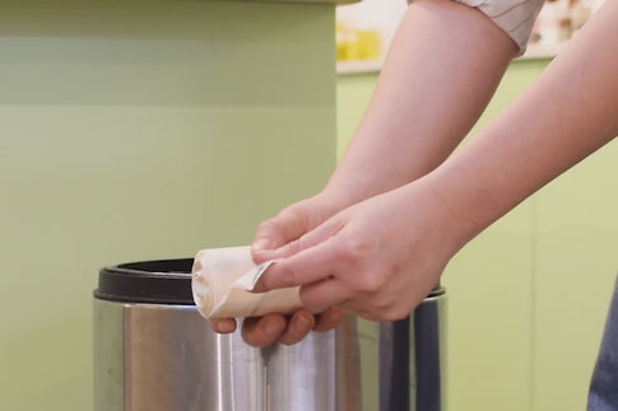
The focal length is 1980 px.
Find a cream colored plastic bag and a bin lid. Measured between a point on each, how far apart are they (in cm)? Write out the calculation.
Cream colored plastic bag: at (236, 285), depth ~ 149.8 cm
Bin lid: at (158, 281), depth ~ 167.8 cm
Gap in the image plane ~ 6.9 cm
Depth gap = 167.8 - 149.8 = 18.0 cm
Distance = sqrt(gap in the image plane**2 + depth gap**2) = sqrt(6.9**2 + 18.0**2) = 19.3 cm
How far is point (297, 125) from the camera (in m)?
2.150
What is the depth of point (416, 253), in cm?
146.0
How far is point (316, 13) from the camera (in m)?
2.137
